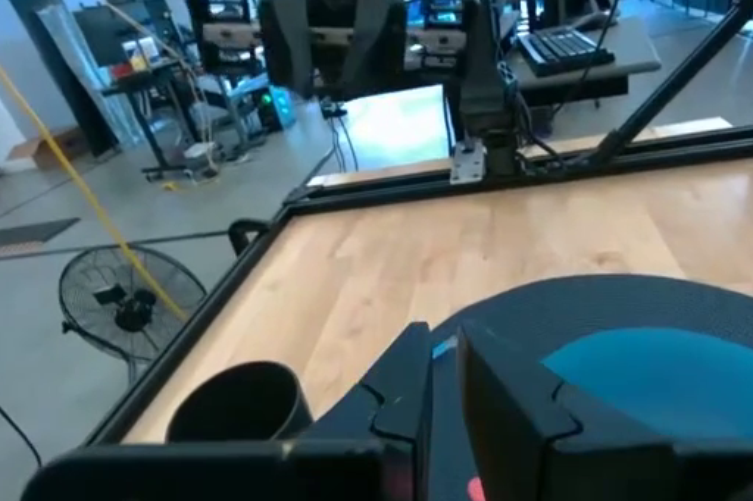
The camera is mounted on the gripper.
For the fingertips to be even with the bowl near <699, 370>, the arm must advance 169mm.
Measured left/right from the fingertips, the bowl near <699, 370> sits 188mm right.
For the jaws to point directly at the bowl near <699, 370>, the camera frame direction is down.
